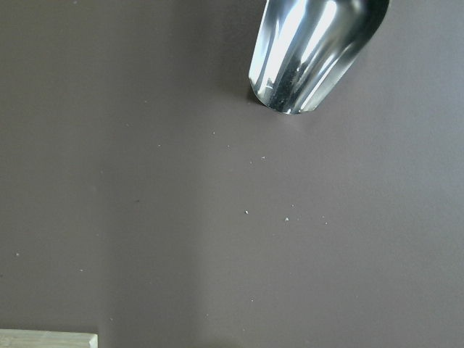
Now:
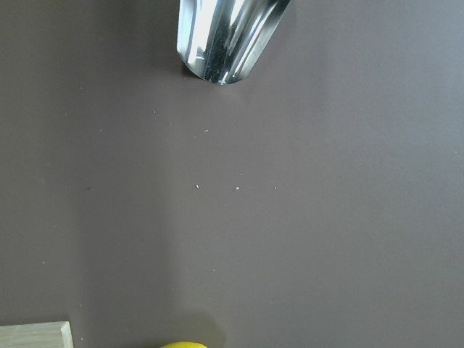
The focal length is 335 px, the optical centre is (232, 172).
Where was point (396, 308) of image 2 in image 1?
out of view
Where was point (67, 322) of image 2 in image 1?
[96, 336]
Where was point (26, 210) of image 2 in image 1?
[73, 215]
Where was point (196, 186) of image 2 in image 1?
[246, 212]
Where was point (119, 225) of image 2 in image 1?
[163, 242]
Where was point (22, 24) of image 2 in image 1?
[98, 33]
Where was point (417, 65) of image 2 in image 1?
out of view
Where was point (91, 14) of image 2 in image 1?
[166, 31]
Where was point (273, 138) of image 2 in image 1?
[330, 173]
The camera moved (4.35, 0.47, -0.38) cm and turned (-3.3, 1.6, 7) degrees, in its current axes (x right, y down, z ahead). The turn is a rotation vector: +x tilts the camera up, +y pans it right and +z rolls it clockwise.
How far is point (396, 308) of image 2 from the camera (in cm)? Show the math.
In image 1: out of view, so can't triangulate
Depth ≈ 35.5 cm
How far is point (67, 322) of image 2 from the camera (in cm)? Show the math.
In image 1: (96, 336)
Lens distortion: small
With the camera's turn undone = (96, 336) rotated by (3.3, -1.6, -7) degrees = (109, 330)
Parallax in x = 109 − 67 = 42 px
Pixels from centre = 109 − 232 = -123 px
Depth = (focal length × move right − pixels from centre × move ahead) / parallax = (335 × 4.35 − (-123) × (-0.38)) / 42 = (1457.25 − 46.74) / 42 = 1410.51 / 42 = 33.6 cm
